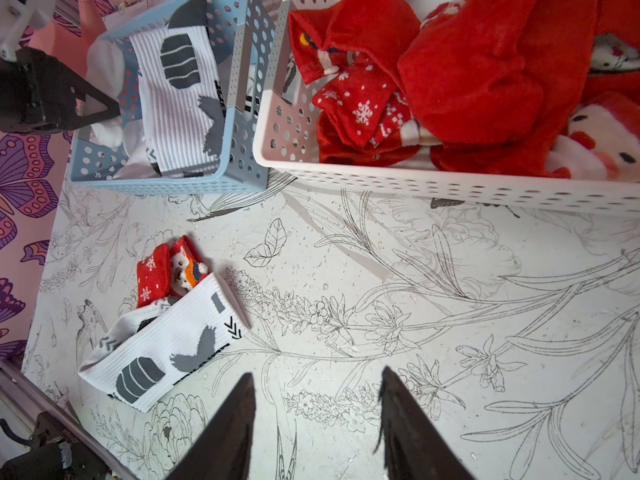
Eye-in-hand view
**how far away is the point at (424,116) from the camera in this shot
Options: 63 mm | 112 mm | 199 mm | 354 mm**
199 mm

**From where the camera stands, is the point at (551,342) or the point at (128,75) closer?
Options: the point at (551,342) | the point at (128,75)**
the point at (551,342)

**depth of the point at (411,438)
Options: 15 mm | 25 mm | 68 mm | 41 mm**
68 mm

**how far the point at (335,261) from the point at (424,116)
Options: 308 mm | 147 mm**
147 mm

